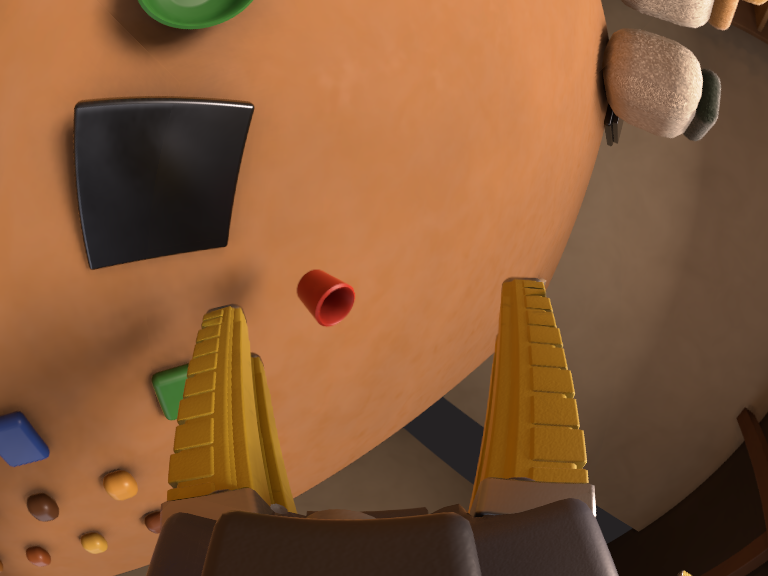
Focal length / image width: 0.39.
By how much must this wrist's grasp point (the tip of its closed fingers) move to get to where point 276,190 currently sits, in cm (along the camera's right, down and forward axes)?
(-7.3, -9.1, 5.7)

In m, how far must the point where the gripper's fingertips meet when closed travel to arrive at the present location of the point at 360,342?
0.243

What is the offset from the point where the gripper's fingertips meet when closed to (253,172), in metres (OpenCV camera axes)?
(-0.084, -0.099, 0.037)

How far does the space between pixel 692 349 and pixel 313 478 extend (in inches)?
96.90

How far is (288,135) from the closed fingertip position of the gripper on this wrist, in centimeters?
14.7

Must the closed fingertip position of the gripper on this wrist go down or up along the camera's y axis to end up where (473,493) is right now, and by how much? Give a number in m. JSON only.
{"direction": "down", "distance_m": 0.044}

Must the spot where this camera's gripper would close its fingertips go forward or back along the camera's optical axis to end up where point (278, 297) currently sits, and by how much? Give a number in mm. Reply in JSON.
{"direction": "forward", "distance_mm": 107}

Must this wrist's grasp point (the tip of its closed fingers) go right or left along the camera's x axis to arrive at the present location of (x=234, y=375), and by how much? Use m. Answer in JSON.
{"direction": "left", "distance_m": 0.044}

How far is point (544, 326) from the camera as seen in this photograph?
0.096m

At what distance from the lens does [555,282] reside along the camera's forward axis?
203.9cm

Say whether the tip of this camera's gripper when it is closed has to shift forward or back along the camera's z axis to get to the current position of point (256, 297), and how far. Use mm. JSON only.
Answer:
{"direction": "forward", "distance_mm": 89}

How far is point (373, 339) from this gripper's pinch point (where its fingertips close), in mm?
261

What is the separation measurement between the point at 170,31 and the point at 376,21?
0.155m

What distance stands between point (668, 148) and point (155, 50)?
2.457 meters

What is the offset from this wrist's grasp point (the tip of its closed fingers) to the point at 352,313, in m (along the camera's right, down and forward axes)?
(-0.031, 0.009, 0.195)

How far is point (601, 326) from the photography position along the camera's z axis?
71.84 inches

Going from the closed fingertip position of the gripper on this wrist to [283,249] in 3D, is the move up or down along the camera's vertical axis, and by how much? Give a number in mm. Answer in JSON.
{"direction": "up", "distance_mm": 51}

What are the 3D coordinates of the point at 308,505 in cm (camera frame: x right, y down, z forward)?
(-76.4, 220.0, 244.4)

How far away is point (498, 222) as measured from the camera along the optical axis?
20.81 inches

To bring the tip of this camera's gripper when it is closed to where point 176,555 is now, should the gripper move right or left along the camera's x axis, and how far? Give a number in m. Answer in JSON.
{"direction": "left", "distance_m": 0.034}
